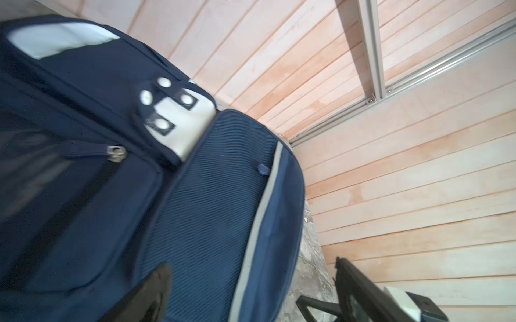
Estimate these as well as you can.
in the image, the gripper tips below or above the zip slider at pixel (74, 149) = below
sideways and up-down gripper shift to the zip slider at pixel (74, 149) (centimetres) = 15 to the left, then 3 up
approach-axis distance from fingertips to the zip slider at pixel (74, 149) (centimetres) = 8
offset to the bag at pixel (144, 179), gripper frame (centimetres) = 10 to the left, then 0 up, then 8 forward
